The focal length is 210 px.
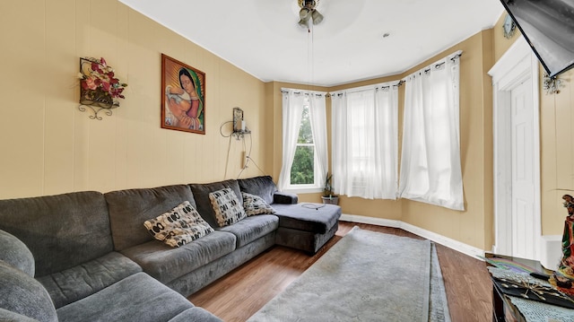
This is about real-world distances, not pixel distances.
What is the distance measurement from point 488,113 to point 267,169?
3316 mm

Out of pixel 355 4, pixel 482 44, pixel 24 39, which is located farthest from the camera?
pixel 482 44

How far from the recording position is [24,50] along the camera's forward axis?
155 cm

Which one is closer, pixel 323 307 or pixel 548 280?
pixel 548 280

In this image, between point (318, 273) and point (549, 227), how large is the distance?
1874 millimetres

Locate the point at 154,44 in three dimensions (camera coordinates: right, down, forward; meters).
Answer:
(-1.47, -1.29, 2.36)

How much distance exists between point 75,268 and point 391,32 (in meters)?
3.77

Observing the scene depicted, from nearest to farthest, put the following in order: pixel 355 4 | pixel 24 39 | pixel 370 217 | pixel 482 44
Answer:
1. pixel 24 39
2. pixel 355 4
3. pixel 482 44
4. pixel 370 217

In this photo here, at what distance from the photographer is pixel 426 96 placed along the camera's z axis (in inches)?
126

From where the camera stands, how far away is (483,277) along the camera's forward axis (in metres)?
2.20

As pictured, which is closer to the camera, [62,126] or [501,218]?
[62,126]

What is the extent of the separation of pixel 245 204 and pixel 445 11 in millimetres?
3241

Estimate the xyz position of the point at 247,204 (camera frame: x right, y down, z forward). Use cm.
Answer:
(-55, 62, 301)

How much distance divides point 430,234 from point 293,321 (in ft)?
9.03

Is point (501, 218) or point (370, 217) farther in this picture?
point (370, 217)

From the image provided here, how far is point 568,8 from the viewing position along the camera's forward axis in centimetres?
105

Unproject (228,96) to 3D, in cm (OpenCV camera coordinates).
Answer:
(-93, -102, 336)

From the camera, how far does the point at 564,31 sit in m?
1.13

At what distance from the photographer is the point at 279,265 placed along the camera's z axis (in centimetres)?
243

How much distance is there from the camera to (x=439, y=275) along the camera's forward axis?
2.23 m

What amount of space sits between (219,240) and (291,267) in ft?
2.93

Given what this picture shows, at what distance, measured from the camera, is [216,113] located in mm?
3148

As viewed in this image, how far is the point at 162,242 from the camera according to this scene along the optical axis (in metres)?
1.92
